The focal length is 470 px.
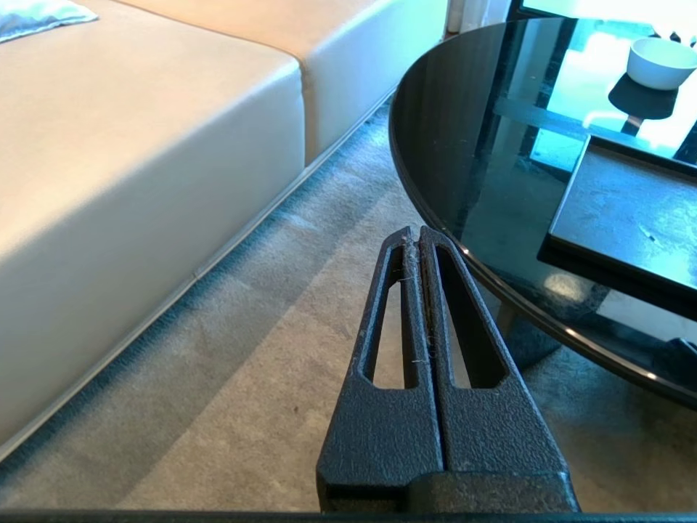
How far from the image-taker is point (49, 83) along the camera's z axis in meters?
0.78

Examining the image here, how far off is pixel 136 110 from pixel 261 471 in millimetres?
604

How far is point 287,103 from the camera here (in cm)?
96.1

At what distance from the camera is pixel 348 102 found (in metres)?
1.18

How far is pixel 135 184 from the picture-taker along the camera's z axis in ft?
2.21

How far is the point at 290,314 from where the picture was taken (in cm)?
101.4

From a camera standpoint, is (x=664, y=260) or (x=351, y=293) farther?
(x=351, y=293)

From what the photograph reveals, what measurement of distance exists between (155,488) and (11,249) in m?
0.44

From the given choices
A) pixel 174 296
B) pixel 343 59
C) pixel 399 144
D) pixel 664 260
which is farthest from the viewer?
pixel 343 59

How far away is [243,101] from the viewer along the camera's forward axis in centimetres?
82.7

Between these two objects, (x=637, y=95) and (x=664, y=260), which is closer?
(x=664, y=260)

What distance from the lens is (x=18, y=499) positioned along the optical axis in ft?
2.53

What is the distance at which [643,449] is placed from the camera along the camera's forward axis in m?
0.80

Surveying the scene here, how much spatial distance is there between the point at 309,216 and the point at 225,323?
366mm

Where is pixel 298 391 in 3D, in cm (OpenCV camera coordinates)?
(-9.3, 24.3, 89.3)

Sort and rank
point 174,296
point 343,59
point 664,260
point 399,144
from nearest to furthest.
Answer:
point 664,260, point 399,144, point 174,296, point 343,59

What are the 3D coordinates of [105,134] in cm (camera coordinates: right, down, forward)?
(-34.2, -17.9, 69.6)

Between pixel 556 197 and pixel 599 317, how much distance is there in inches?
7.56

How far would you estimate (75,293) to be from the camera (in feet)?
2.16

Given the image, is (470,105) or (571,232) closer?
(571,232)

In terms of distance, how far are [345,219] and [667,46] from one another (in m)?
0.76

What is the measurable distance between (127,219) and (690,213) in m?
0.74

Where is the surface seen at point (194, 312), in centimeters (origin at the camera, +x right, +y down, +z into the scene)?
(-32.1, 10.9, 102.1)
